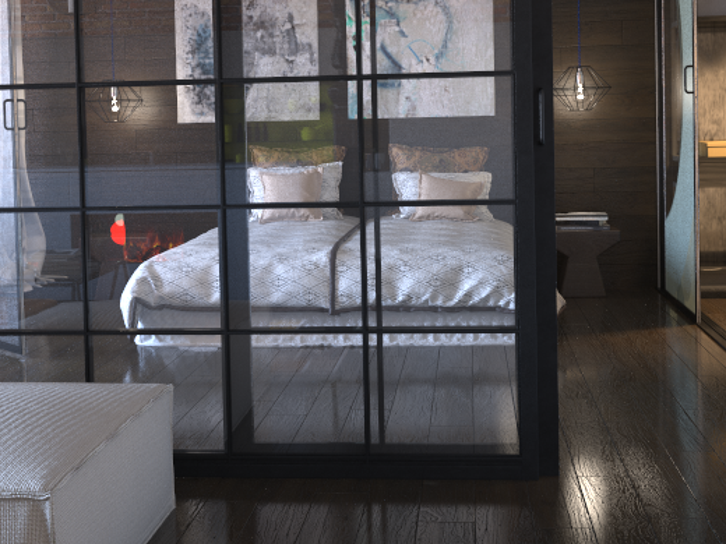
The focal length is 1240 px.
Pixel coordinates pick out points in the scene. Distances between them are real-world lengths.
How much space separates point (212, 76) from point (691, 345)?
10.1ft

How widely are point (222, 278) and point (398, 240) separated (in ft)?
1.77

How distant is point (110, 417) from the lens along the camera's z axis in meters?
3.01

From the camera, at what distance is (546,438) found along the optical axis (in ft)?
12.2

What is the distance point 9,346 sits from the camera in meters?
3.78

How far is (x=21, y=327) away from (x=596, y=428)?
1.93m

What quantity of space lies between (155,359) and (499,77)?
133cm

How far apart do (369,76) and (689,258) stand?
3.49 meters

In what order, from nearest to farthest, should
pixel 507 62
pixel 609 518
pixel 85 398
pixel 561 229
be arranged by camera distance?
pixel 85 398 → pixel 609 518 → pixel 507 62 → pixel 561 229

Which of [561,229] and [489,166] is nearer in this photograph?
[489,166]

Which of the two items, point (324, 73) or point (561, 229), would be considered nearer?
point (324, 73)

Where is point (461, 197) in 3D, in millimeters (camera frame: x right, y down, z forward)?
(287, -219, 3615)

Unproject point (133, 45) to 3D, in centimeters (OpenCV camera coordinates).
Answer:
(-69, -68, 364)

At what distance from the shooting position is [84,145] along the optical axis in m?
3.69

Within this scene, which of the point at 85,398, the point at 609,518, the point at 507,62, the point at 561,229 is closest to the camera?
the point at 85,398

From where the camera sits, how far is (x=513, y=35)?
354 cm

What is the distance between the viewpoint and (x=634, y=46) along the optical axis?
25.0 feet

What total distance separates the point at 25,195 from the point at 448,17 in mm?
1381

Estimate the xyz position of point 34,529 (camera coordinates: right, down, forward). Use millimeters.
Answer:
(-643, 501, 2448)

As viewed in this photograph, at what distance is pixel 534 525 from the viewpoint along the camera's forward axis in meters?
3.28

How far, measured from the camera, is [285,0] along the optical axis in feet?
11.8

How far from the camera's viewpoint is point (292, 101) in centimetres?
362
